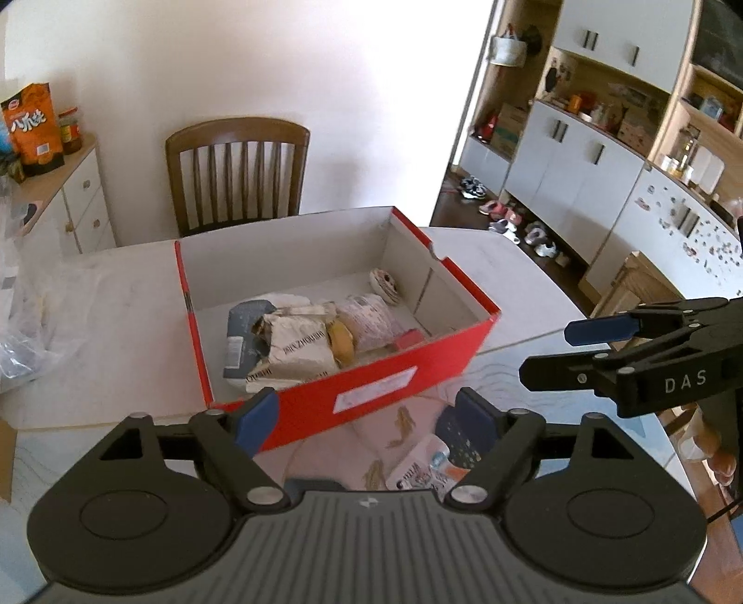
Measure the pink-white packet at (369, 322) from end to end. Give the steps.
True span ≈ 7.0 cm
Edges: (355, 295), (382, 348)
Apparent span = √((382 - 355)² + (348 - 295)²) = 59 px
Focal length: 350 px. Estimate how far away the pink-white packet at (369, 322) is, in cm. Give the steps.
Distance = focal length · true span / apparent span = 350 · 7.0 / 59 = 41.5 cm
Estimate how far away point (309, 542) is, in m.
0.047
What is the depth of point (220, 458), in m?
0.071
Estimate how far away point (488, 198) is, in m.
2.621
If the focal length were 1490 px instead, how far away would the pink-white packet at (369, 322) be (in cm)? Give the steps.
Distance = focal length · true span / apparent span = 1490 · 7.0 / 59 = 176.8 cm
